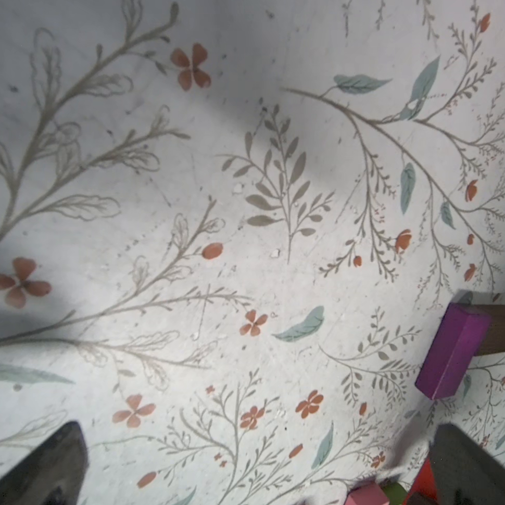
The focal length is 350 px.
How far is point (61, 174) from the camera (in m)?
0.10
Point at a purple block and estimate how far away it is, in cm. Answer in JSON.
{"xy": [465, 324], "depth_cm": 21.3}
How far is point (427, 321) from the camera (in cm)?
21.6
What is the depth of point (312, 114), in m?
0.13
